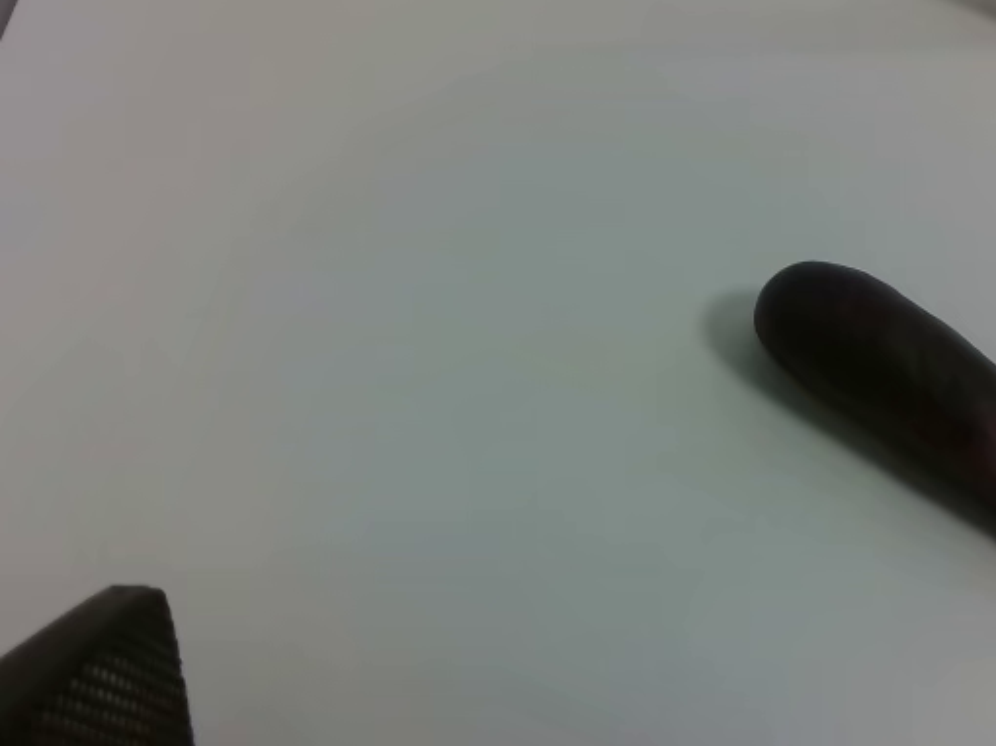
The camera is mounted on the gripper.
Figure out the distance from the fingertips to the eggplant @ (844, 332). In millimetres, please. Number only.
284
